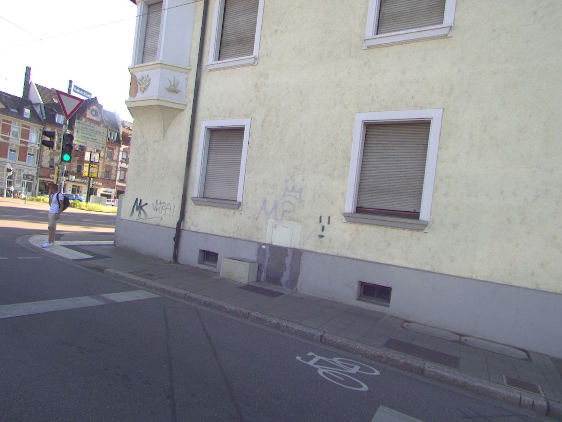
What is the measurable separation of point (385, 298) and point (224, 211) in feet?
15.1

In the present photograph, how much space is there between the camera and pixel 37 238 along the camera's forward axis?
34.5ft

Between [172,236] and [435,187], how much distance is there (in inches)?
248

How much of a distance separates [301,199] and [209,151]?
9.91 feet

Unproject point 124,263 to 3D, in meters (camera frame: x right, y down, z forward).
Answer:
(-3.71, 1.20, 8.00)

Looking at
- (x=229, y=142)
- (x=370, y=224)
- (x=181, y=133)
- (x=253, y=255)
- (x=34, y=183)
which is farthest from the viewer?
(x=34, y=183)

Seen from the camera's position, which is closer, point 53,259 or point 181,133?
point 53,259

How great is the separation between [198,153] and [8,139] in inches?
2188

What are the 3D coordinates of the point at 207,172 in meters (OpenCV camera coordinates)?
(-1.92, -0.96, 8.88)

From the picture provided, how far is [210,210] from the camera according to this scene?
854cm

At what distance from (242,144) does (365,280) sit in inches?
165

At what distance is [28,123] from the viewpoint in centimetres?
5056

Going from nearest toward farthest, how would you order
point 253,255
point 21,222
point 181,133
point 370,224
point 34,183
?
point 370,224
point 253,255
point 181,133
point 21,222
point 34,183

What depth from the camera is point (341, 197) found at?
701 cm

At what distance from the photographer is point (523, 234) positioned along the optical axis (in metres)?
5.58

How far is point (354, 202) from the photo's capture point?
6896 mm

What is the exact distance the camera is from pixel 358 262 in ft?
21.9

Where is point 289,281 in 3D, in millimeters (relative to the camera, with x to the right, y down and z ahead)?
(175, 1431, 7283)

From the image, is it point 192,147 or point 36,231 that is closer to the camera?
point 192,147

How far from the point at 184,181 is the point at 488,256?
6833 millimetres

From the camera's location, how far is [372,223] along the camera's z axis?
6608 mm

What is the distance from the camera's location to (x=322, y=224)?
7136 mm
